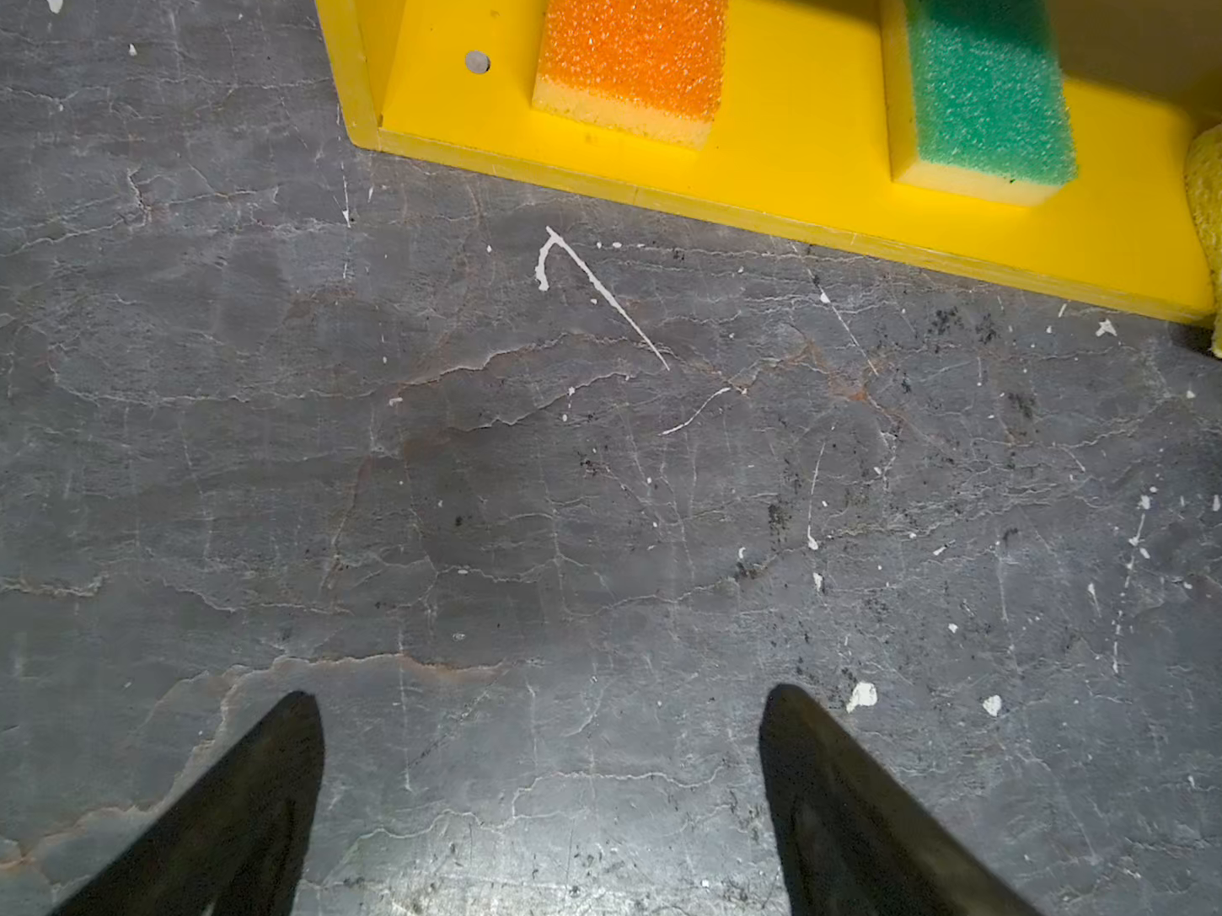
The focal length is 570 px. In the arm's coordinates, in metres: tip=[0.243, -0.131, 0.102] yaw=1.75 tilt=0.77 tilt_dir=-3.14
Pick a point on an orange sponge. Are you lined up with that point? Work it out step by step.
Orange sponge: pixel (632, 49)
Where the gripper would land if lowered vertically: (490, 665)
Gap right in the image ≈ 0.047 m
Gap up in the image ≈ 0.202 m
Image right, in the arm's axes = (cos(yaw), sin(yaw)) = (cos(1.75), sin(1.75)) = (-0.178, 0.984)
Image up, in the arm's axes = (-sin(yaw), cos(yaw)) = (-0.984, -0.178)
Move = gap right × image right + gap up × image up = 0.047 × (-0.178, 0.984) + 0.202 × (-0.984, -0.178) = (-0.207, 0.010) m
Target = tip + move = (0.243, -0.131) + (-0.207, 0.010) = (0.036, -0.121) m
Length of the move = √((-0.207)² + 0.010²) = 0.207 m
Lined up (within 0.02 m)? 0.207 ≥ 0.02, so no
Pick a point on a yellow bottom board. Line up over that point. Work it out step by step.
Yellow bottom board: pixel (1155, 21)
Where the gripper would land if lowered vertically: (490, 665)
Gap right in the image ≈ 0.335 m
Gap up in the image ≈ 0.280 m
Image right, in the arm's axes = (cos(yaw), sin(yaw)) = (cos(1.75), sin(1.75)) = (-0.178, 0.984)
Image up, in the arm's axes = (-sin(yaw), cos(yaw)) = (-0.984, -0.178)
Move = gap right × image right + gap up × image up = 0.335 × (-0.178, 0.984) + 0.280 × (-0.984, -0.178) = (-0.335, 0.280) m
Target = tip + move = (0.243, -0.131) + (-0.335, 0.280) = (-0.092, 0.149) m
Length of the move = √((-0.335)² + 0.280²) = 0.437 m
Lined up to begin with (within 0.02 m)? 0.437 ≥ 0.02, so no
